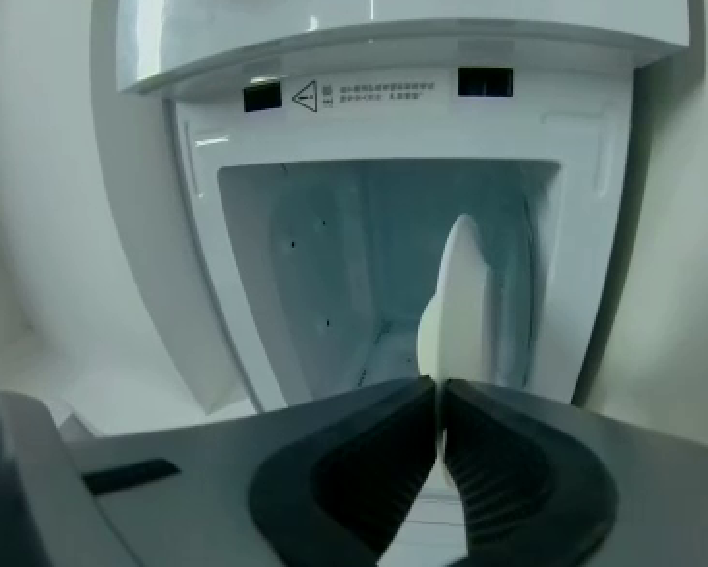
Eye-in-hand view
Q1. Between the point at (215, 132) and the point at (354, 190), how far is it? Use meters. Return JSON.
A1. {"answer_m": 0.240}

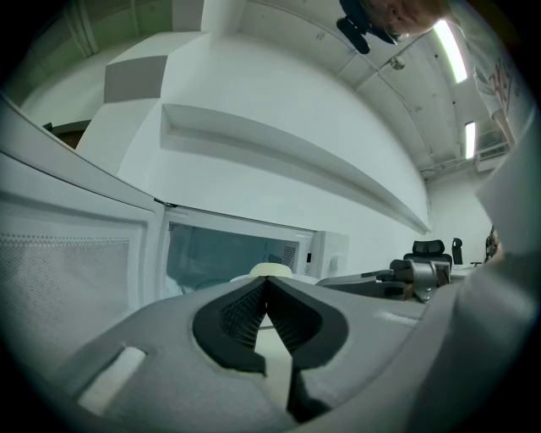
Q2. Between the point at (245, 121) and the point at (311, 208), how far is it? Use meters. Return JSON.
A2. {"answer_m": 0.576}

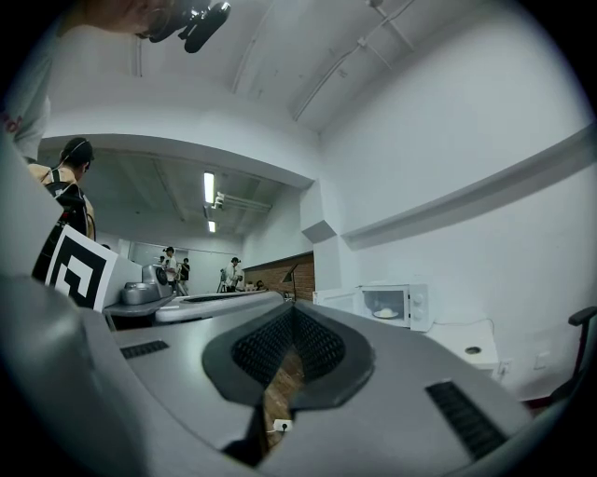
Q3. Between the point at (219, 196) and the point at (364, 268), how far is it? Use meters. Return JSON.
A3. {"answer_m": 3.120}

